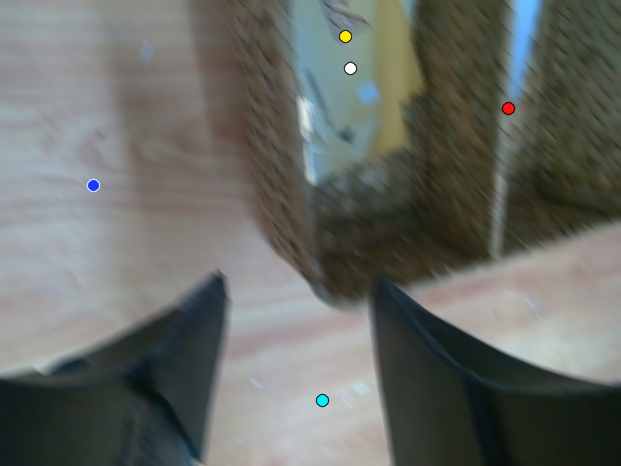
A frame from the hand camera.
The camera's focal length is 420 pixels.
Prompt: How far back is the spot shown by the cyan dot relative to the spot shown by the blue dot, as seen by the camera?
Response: About 0.084 m.

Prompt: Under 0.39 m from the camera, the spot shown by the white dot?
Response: yes

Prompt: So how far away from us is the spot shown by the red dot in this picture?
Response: It's 0.153 m away.

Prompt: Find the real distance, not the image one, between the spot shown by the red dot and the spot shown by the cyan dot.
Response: It comes to 0.191 m.

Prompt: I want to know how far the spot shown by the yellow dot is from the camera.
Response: Roughly 0.170 m from the viewpoint.

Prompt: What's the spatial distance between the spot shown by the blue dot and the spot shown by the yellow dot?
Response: Approximately 0.119 m.

